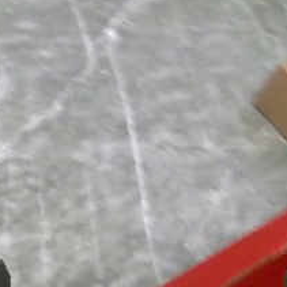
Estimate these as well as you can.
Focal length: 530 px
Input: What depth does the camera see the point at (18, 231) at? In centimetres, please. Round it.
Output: 33 cm from the camera.
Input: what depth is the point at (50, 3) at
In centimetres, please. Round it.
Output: I'd say 50 cm.
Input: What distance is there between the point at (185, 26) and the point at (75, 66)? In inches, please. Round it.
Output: Roughly 6 in.
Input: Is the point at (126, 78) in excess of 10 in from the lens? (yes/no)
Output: yes
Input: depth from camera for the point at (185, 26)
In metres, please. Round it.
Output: Approximately 0.56 m.
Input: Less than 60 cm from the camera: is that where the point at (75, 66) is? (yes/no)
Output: yes
